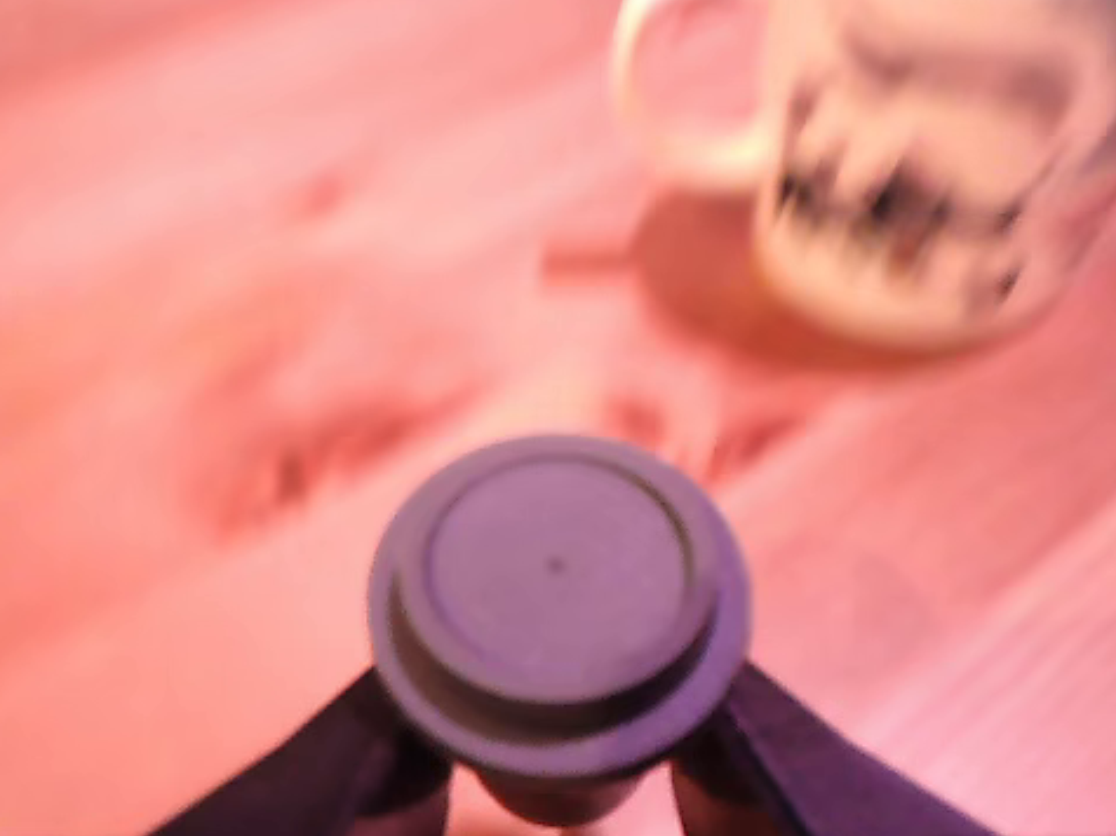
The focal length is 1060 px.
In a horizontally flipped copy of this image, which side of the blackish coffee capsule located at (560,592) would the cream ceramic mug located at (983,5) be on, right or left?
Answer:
left
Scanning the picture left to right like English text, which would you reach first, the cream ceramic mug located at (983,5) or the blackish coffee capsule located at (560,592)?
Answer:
the blackish coffee capsule
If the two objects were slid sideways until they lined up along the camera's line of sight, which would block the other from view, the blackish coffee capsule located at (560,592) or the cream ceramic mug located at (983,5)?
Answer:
the blackish coffee capsule
